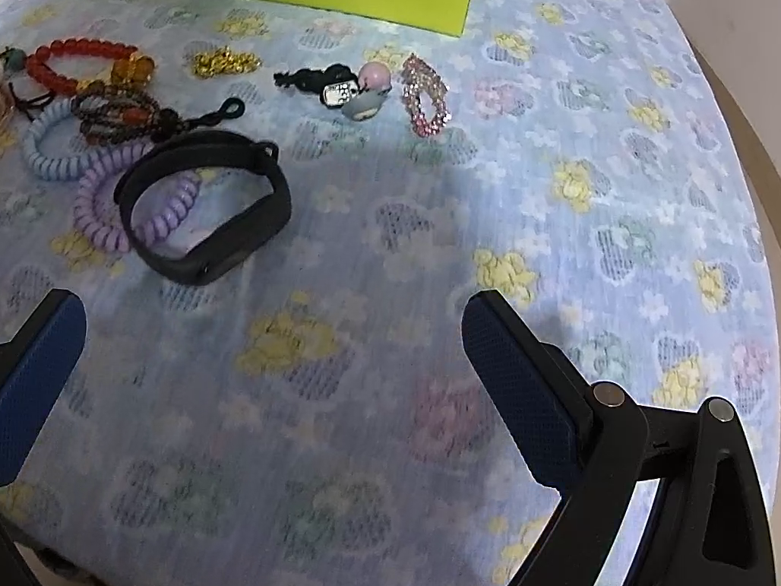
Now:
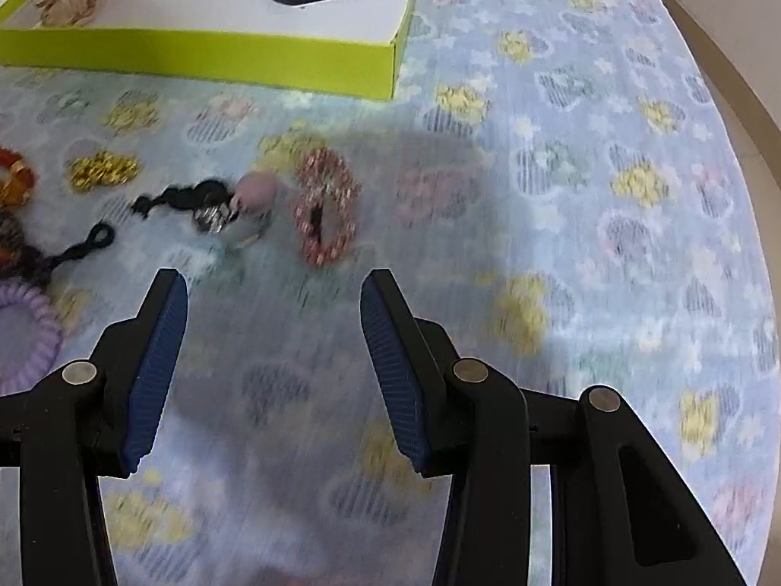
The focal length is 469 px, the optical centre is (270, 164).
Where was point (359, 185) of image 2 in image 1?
[446, 87]
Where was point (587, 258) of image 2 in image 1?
[614, 156]
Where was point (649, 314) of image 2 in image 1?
[663, 199]
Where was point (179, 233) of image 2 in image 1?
[304, 109]
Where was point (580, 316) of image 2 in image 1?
[614, 191]
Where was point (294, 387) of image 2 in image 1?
[416, 219]
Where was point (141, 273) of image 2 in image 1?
[274, 138]
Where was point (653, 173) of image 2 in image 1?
[658, 111]
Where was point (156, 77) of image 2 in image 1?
[259, 0]
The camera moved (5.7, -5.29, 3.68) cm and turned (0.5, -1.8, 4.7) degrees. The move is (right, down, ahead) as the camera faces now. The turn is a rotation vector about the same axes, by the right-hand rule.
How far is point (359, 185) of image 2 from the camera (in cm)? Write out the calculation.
Match in image 1: (446, 87)
Lens distortion: too large to triangulate
Depth ≈ 18.5 cm
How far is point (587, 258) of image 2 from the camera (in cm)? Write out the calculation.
Match in image 1: (614, 156)
Lens distortion: too large to triangulate
Depth ≈ 14.6 cm
